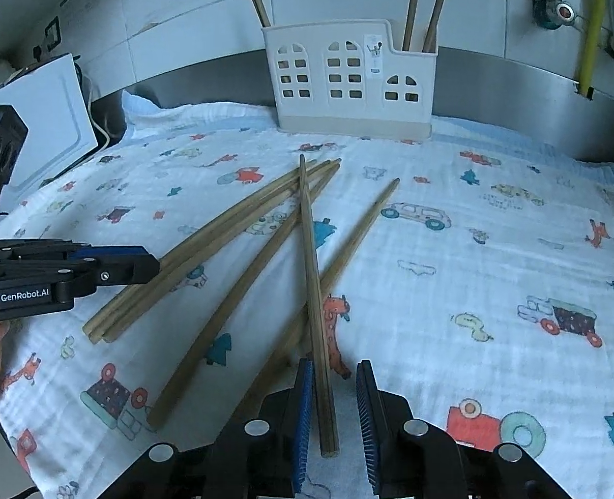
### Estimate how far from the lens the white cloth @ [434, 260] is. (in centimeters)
About 17 centimeters

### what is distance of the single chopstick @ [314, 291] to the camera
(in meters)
About 0.16 meters

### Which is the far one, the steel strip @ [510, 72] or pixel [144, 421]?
The steel strip @ [510, 72]

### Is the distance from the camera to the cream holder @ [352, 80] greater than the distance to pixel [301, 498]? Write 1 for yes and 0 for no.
1

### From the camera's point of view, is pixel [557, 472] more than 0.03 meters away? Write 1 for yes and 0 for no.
1

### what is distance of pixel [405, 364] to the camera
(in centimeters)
About 12 centimeters

